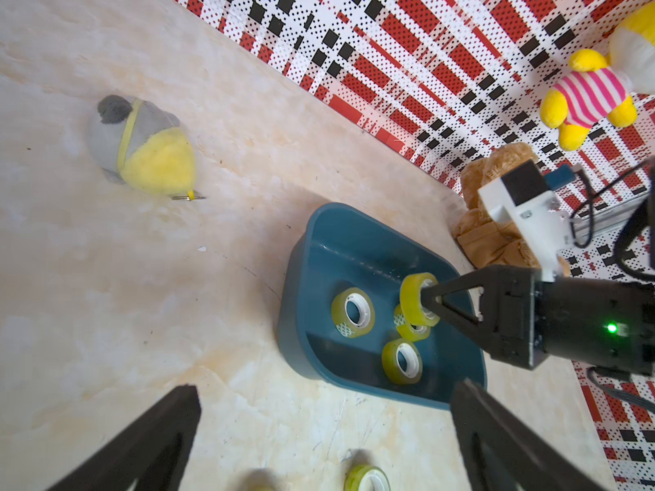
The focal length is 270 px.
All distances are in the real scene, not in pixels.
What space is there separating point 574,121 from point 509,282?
0.371 meters

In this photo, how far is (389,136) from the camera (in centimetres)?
57.9

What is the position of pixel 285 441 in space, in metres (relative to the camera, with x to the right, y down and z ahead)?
(-0.035, 0.152, 0.231)

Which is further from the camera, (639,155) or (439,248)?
(639,155)

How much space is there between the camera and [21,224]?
188 mm

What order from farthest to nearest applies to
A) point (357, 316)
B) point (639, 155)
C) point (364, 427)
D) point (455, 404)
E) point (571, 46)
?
point (639, 155) → point (571, 46) → point (357, 316) → point (364, 427) → point (455, 404)

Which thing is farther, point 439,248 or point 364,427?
point 439,248

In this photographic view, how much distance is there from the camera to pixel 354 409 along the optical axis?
277mm

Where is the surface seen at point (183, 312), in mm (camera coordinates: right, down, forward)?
(-117, 51, 224)

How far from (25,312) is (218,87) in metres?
0.290

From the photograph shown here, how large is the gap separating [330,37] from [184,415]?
49.9 cm

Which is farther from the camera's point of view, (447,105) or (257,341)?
(447,105)

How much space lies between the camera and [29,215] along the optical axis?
192 millimetres

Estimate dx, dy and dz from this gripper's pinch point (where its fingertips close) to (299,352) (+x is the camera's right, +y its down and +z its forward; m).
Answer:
(-0.021, 0.027, 0.114)

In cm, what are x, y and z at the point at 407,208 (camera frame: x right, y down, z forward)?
(14.2, -6.1, 49.0)

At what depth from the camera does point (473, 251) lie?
0.511 m

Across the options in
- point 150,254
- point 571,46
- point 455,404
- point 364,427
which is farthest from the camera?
point 571,46

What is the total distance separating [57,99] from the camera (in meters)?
0.232

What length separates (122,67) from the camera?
0.280 metres

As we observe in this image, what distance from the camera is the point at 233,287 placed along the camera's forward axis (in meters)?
0.255

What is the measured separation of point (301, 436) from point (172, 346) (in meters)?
0.130

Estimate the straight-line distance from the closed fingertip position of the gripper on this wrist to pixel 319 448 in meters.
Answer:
0.189

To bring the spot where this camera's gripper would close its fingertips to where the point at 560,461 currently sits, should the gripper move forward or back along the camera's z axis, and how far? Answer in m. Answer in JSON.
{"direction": "back", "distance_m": 0.034}

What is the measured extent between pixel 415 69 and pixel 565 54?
22.7cm

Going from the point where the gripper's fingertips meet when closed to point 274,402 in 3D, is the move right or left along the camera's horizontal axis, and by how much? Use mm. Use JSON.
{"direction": "left", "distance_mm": 44}

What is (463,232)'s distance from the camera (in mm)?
520

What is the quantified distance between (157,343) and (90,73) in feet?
0.817
